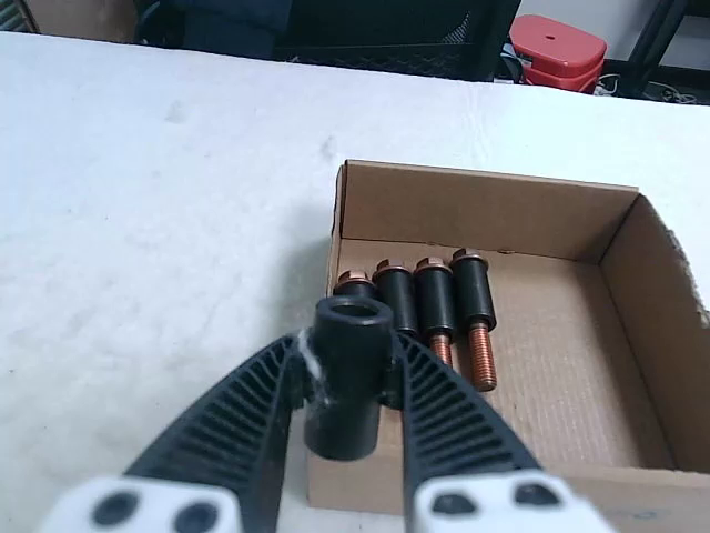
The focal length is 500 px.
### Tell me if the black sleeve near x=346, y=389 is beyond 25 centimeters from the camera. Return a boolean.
false

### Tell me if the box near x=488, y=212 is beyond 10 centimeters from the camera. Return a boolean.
true

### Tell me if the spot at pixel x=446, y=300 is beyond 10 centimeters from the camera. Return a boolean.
true

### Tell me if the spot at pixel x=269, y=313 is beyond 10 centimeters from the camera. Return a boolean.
true

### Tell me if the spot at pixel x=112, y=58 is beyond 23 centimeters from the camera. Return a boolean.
true

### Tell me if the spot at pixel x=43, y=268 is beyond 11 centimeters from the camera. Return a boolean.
true

